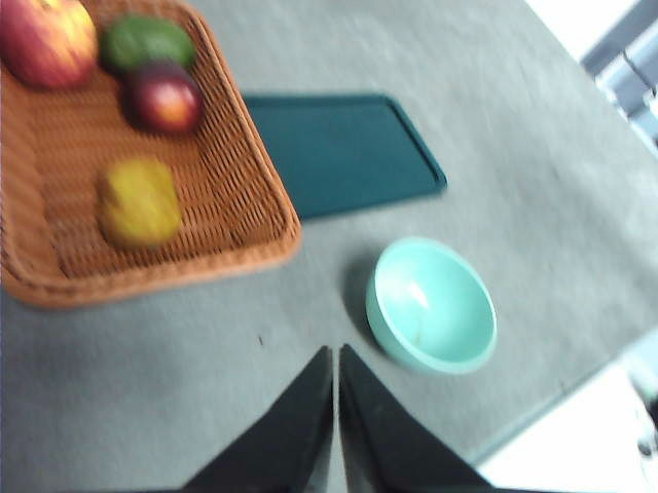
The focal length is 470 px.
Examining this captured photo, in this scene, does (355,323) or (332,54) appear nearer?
(355,323)

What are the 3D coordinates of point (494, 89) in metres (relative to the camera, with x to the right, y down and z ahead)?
(0.257, -0.258, 0.767)

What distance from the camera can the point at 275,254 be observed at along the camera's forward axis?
33.8 centimetres

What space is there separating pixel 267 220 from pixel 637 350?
1.596 ft

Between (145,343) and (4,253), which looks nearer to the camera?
(4,253)

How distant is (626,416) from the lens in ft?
1.621

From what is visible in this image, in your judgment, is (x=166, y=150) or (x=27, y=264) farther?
(x=166, y=150)

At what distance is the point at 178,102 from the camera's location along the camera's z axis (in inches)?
14.99

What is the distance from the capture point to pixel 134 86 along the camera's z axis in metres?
0.381

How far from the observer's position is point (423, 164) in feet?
1.881

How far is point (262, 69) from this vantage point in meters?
0.542

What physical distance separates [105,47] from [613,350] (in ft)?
2.017

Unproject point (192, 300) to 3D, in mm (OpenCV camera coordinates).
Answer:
(-111, 41, 360)

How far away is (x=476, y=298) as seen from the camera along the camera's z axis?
1.428 ft

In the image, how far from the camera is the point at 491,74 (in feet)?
2.595

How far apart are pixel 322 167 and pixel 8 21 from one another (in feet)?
0.937

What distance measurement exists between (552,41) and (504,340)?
79.6 cm

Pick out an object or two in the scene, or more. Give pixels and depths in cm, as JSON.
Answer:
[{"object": "basket", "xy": [247, 231], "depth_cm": 38.5}, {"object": "golden oval fruit", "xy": [140, 200], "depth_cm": 32.1}]
